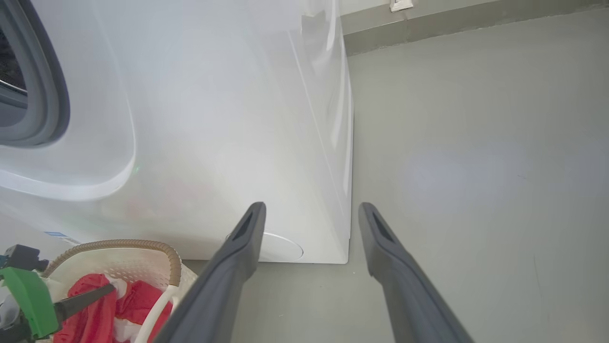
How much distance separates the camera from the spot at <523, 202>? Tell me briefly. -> That's 323 mm.
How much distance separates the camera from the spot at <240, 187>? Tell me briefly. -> That's 197 mm.
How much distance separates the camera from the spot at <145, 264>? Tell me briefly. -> That's 334 mm.
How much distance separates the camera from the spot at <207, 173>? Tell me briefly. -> That's 188 mm.
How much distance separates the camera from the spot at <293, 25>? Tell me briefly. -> That's 151 mm.
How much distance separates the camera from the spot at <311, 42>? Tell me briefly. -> That's 192 mm.
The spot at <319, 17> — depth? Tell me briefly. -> 232 mm, roughly.
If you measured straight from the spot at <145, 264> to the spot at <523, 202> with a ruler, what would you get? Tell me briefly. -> Estimated: 553 mm.
